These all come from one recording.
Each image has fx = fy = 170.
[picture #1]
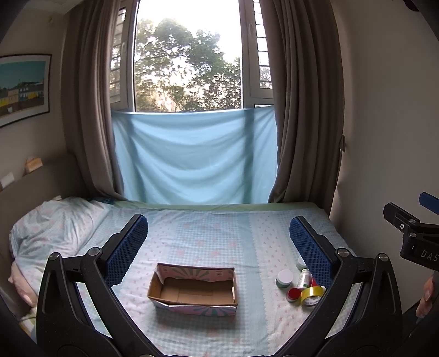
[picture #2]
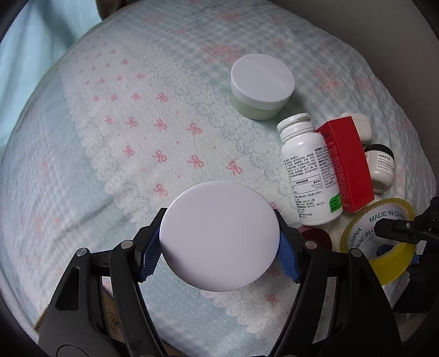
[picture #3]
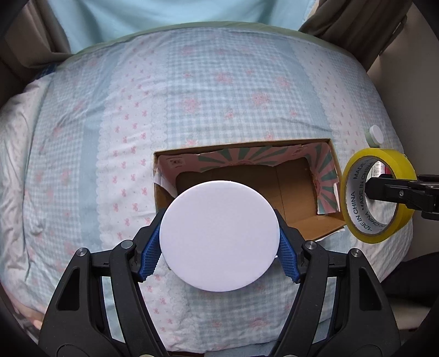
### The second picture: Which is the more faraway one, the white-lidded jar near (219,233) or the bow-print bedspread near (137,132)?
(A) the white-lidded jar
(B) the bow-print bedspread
(B) the bow-print bedspread

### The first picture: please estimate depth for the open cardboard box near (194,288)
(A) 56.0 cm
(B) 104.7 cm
(A) 56.0 cm

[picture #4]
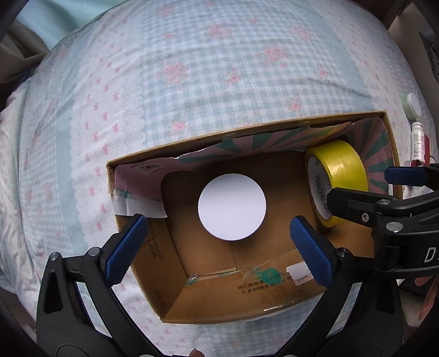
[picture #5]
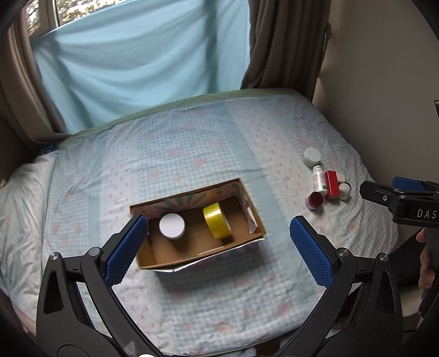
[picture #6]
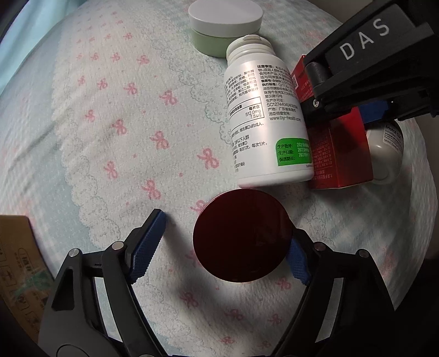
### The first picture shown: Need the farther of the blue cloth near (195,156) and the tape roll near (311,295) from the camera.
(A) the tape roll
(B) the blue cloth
(B) the blue cloth

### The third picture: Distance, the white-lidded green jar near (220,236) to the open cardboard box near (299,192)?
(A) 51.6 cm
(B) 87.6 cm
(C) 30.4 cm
(C) 30.4 cm

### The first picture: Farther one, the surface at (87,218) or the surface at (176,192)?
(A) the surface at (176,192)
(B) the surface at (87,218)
(A) the surface at (176,192)

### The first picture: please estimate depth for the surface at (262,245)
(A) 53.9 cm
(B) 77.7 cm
(B) 77.7 cm

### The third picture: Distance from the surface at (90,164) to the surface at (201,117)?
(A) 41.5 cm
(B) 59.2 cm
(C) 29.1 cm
(C) 29.1 cm

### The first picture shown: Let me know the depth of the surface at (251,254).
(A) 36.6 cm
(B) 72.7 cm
(B) 72.7 cm

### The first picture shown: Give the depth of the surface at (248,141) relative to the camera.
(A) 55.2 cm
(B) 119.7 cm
(B) 119.7 cm

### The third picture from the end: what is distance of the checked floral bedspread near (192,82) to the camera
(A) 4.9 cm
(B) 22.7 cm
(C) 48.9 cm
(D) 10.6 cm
(B) 22.7 cm

